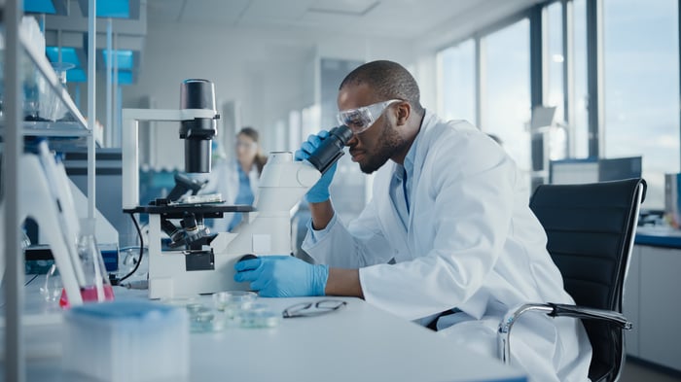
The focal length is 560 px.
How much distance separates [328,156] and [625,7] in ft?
12.3

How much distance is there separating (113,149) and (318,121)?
3.89 meters

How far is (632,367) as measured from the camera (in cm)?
280

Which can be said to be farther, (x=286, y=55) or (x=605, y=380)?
(x=286, y=55)

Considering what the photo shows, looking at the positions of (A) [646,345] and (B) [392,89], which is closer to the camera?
(B) [392,89]

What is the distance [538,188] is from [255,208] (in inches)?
36.6

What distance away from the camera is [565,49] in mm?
4645

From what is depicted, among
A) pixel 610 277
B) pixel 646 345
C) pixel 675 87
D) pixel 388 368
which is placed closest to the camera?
pixel 388 368

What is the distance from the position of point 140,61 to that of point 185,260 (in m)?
3.95

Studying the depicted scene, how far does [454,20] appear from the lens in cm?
581

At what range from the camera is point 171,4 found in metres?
5.26

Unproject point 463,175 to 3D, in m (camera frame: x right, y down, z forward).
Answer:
(0.29, -0.04, 1.33)

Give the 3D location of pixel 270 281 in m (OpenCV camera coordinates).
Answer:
(-0.15, 0.19, 1.17)

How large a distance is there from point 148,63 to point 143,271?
15.1ft

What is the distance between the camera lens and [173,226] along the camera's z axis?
49.3 inches

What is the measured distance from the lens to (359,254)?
5.72ft

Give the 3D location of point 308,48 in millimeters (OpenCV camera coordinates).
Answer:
(-360, -1626, 6375)

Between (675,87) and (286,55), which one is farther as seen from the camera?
(286,55)

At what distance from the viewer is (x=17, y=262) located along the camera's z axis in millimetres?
507

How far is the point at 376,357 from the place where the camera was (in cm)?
75

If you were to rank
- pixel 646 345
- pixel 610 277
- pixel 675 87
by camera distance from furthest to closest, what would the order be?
pixel 675 87, pixel 646 345, pixel 610 277

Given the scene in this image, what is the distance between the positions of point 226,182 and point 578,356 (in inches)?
164

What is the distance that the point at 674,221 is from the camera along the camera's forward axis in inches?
118
